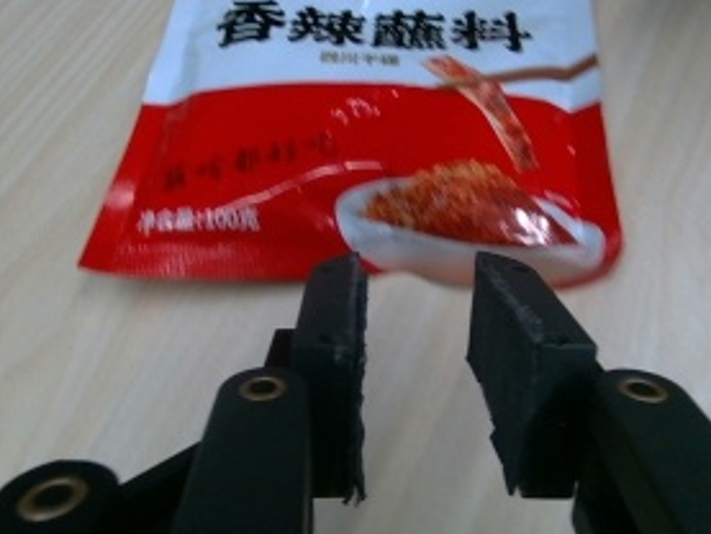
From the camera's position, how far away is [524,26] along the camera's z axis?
0.19 metres

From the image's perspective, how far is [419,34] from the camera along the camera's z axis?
0.639 ft

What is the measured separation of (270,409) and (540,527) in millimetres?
105

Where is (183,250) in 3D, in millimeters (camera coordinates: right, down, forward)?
(-52, -5, 170)

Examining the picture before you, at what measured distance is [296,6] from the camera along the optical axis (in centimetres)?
20.9

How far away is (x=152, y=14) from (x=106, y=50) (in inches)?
0.93

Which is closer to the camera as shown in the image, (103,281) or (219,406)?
(219,406)

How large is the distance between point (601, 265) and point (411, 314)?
5.7cm

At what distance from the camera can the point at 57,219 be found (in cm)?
19.0

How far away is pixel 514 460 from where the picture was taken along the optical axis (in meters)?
0.08

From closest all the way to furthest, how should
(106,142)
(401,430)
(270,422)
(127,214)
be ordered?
(270,422)
(401,430)
(127,214)
(106,142)

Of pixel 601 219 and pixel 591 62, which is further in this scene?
pixel 591 62

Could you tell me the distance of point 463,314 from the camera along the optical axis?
0.17 metres

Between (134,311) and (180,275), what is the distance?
0.02 meters

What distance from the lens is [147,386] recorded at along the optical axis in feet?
0.54

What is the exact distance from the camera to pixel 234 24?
0.20m

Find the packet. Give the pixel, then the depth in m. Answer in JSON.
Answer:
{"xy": [365, 121], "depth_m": 0.172}

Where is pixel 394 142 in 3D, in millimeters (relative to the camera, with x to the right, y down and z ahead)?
(12, -37, 167)
